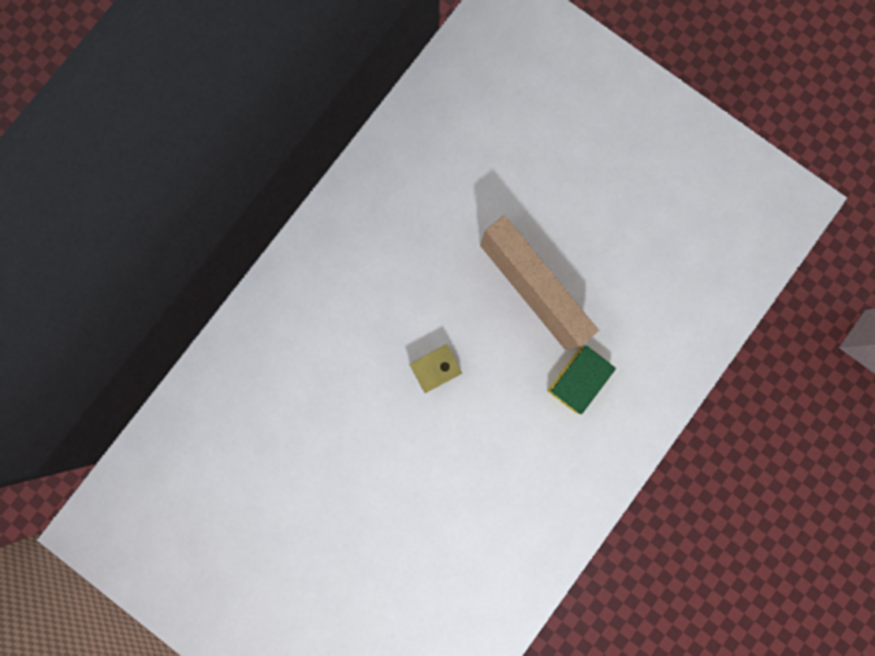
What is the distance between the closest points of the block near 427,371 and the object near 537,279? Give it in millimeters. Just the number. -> 155
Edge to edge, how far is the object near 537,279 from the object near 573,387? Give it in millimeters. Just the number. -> 12
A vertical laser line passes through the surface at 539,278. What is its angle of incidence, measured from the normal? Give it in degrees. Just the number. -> 0
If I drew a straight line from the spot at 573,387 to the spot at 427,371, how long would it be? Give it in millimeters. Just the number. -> 244
